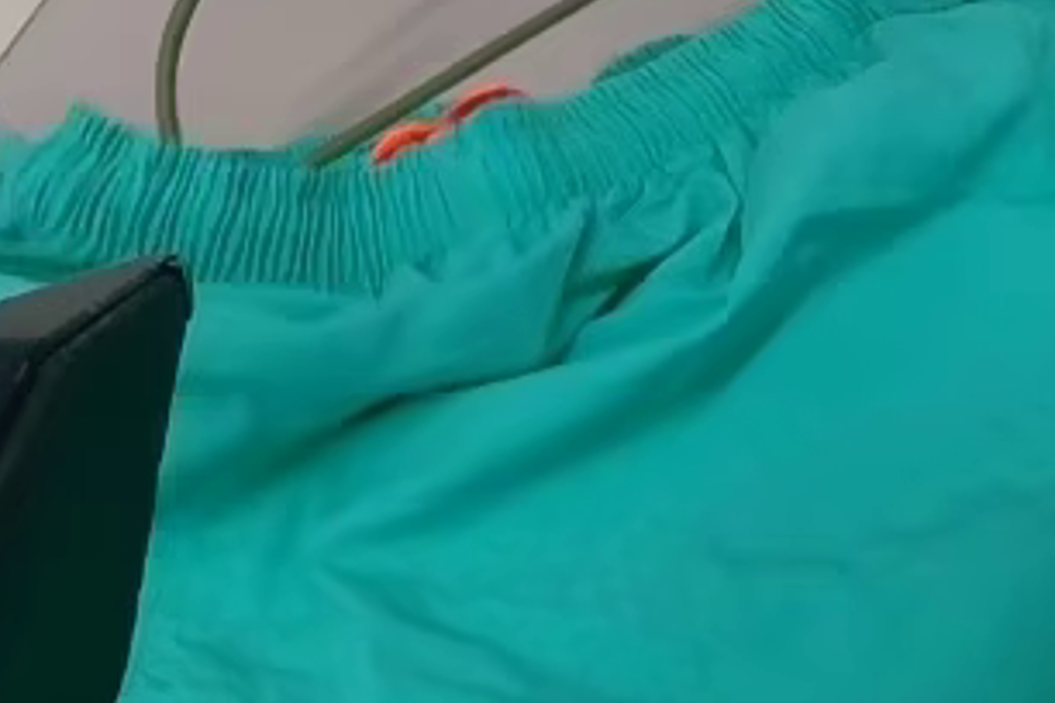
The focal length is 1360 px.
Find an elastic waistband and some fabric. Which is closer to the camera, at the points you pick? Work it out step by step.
Elastic waistband: at (98, 191), depth ≈ 29.2 cm
Fabric: at (656, 615), depth ≈ 23.2 cm
Compare the depths: 23.2 < 29.2
Closer to the camera: fabric
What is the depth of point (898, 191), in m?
0.275
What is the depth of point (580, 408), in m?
0.258
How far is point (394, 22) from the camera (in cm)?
36.1
